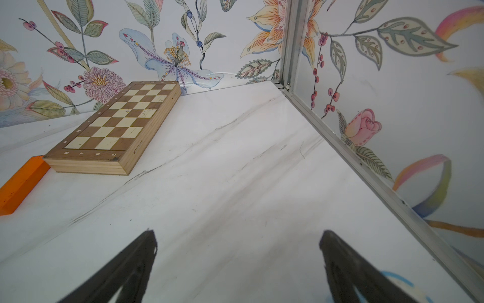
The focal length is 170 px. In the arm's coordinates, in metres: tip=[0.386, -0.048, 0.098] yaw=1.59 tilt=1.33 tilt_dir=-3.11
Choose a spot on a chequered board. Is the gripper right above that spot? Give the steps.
Chequered board: at (111, 133)
Going straight down, the gripper lands at: (242, 286)
Gap right in the picture: about -0.204 m
Gap up in the picture: about 0.177 m
Picture right, in the arm's axes = (cos(yaw), sin(yaw)) = (cos(1.59), sin(1.59)) = (-0.019, 1.000)
Picture up, in the arm's axes = (-sin(yaw), cos(yaw)) = (-1.000, -0.019)
Move = gap right * picture right + gap up * picture up = -0.204 * (-0.019, 1.000) + 0.177 * (-1.000, -0.019) = (-0.173, -0.207) m
Target = tip + move = (0.386, -0.048) + (-0.173, -0.207) = (0.213, -0.255) m
Distance to move = sqrt((-0.173)^2 + (-0.207)^2) = 0.270 m
Lined up (within 0.02 m)? 0.270 >= 0.02, so no
